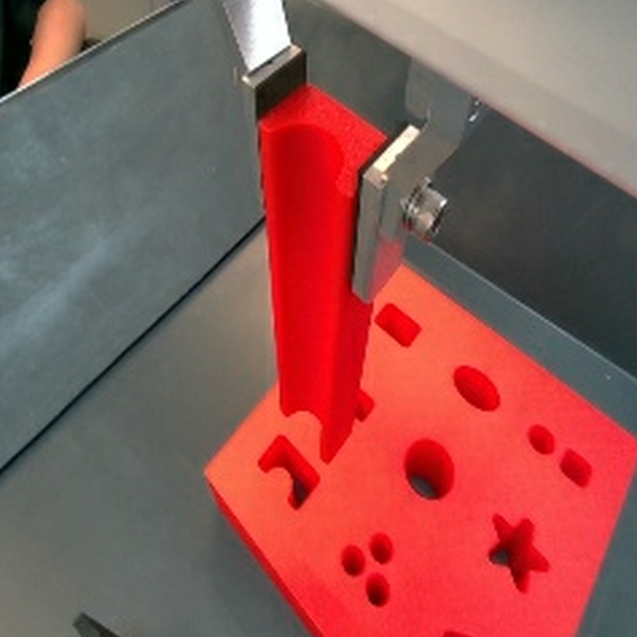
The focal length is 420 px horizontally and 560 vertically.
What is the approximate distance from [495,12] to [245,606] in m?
0.319

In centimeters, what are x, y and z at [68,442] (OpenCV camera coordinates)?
(-22.6, 8.4, 36.8)

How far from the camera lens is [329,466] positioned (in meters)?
0.305

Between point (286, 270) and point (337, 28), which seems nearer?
point (286, 270)

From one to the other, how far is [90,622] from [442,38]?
28.5 cm

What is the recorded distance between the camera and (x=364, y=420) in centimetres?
32.3

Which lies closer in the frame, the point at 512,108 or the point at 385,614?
the point at 512,108

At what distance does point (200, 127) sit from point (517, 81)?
454 mm

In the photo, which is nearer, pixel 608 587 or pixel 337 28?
pixel 608 587

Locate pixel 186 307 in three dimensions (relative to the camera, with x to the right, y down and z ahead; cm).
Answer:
(-14.0, -0.9, 44.0)

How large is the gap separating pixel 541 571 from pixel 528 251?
0.230 m

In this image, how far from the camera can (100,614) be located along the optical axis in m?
0.303

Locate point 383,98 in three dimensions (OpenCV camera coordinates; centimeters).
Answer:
(7.2, -18.6, 47.3)

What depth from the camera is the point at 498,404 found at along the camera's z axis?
0.333 m

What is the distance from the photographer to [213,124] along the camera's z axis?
48.0 centimetres

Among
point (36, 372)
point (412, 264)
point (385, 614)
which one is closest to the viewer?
point (385, 614)

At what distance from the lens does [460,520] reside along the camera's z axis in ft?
0.939

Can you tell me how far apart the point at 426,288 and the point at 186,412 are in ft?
0.770

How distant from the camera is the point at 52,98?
39.7 centimetres

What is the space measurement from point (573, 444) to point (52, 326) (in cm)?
44.5

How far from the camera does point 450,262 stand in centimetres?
46.8

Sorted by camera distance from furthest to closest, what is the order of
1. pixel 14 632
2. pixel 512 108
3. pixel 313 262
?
pixel 14 632 → pixel 313 262 → pixel 512 108

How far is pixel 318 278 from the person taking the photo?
0.512 ft
